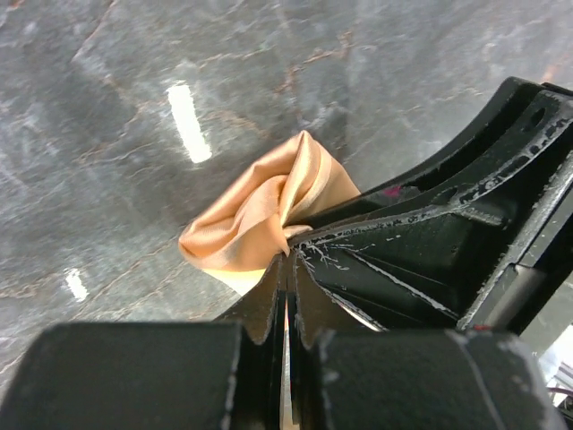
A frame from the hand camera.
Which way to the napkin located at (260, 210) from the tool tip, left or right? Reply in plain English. To reach the napkin, the hand has to go left.
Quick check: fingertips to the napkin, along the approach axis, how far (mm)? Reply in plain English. Measured along the approach axis, the fingertips are short of the napkin by 11 millimeters.
